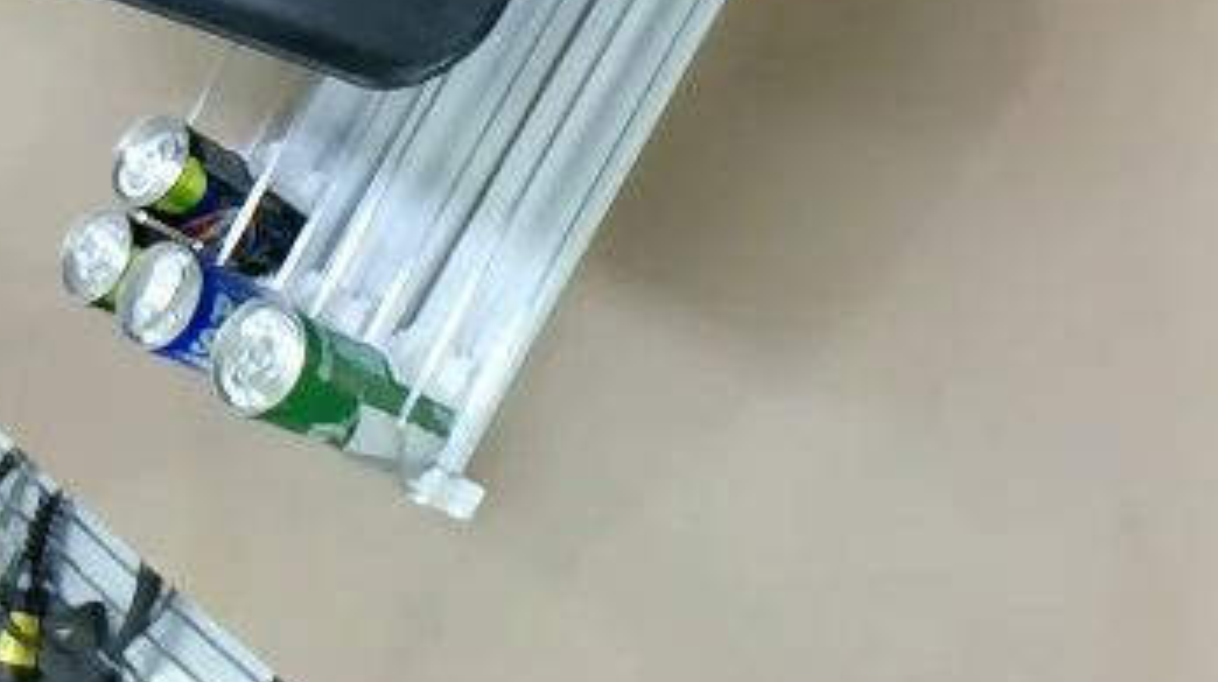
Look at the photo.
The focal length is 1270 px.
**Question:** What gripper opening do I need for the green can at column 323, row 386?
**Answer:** Probably around 4.6 cm.

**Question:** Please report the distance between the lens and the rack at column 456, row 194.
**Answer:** That's 67.1 cm.

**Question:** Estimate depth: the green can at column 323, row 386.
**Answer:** Close to 53.6 cm.

